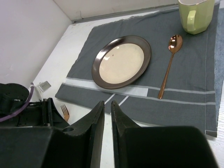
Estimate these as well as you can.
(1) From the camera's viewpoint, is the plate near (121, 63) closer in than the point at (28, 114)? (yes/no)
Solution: No
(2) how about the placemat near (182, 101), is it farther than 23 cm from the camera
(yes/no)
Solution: Yes
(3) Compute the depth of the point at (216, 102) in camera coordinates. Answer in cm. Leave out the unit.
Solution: 30.2
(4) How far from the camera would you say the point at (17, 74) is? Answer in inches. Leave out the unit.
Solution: 27.8
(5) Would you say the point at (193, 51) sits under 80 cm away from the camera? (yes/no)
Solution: Yes
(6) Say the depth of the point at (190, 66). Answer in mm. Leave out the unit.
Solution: 370
